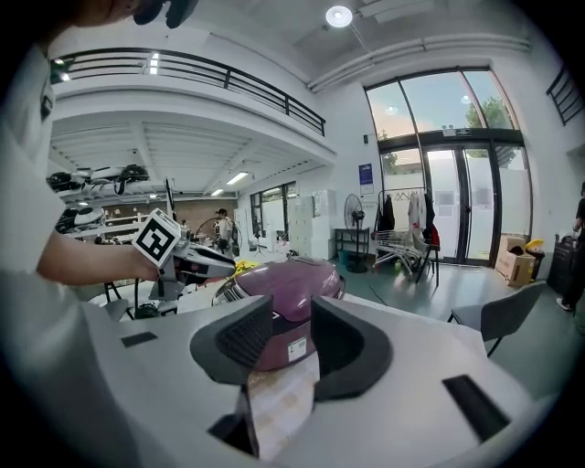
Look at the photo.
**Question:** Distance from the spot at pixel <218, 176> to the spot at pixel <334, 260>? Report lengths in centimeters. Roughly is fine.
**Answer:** about 404 centimeters

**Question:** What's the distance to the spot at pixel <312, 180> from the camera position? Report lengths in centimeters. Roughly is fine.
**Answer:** about 378 centimeters

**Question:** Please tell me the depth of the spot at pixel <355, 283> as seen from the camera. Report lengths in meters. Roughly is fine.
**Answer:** about 2.05 meters

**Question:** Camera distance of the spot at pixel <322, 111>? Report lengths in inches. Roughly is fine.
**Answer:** about 125 inches

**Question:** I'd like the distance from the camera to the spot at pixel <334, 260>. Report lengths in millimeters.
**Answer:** about 3078 millimeters

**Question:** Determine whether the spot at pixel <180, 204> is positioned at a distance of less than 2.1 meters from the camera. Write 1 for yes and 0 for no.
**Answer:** 0

